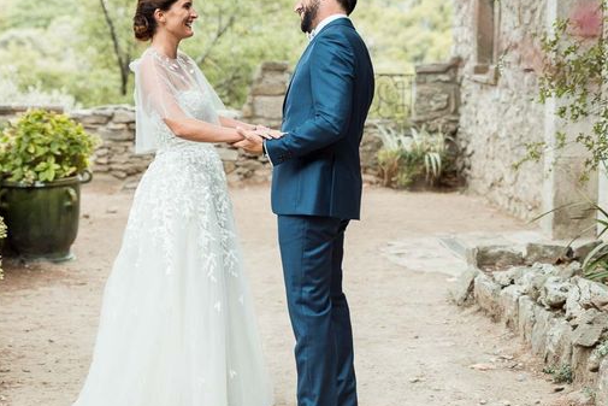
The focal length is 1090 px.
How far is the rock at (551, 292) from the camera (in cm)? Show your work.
Edges: (558, 277), (548, 308)
True size: about 16.2 cm
Size in the image = sqrt((558 - 548)^2 + (308 - 277)^2) = 33 px
Depth = focal length * true size / size in the image = 1090 * 16.2 / 33 = 535.1 cm
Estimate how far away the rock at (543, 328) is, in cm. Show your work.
Edges: (543, 308), (540, 357)
True size: about 24.5 cm
Size in the image = sqrt((543 - 540)^2 + (357 - 308)^2) = 49 px
Depth = focal length * true size / size in the image = 1090 * 24.5 / 49 = 545.0 cm
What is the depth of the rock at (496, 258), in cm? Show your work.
Edges: (467, 258), (525, 258)
True size: about 37.9 cm
Size in the image = 525 - 467 = 58 px
Depth = focal length * true size / size in the image = 1090 * 37.9 / 58 = 712.3 cm
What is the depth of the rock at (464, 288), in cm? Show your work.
Edges: (470, 266), (457, 304)
True size: about 24.8 cm
Size in the image = sqrt((470 - 457)^2 + (304 - 266)^2) = 40 px
Depth = focal length * true size / size in the image = 1090 * 24.8 / 40 = 675.8 cm
